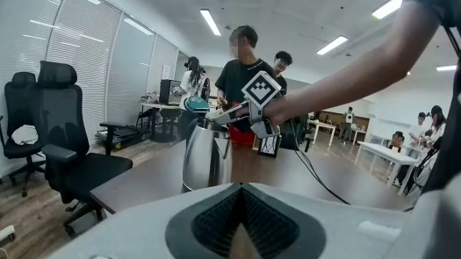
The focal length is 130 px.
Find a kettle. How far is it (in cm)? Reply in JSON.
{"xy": [207, 161], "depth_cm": 32.8}
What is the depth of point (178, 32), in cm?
327.8
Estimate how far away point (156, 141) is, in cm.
237.2
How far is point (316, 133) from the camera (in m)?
4.520
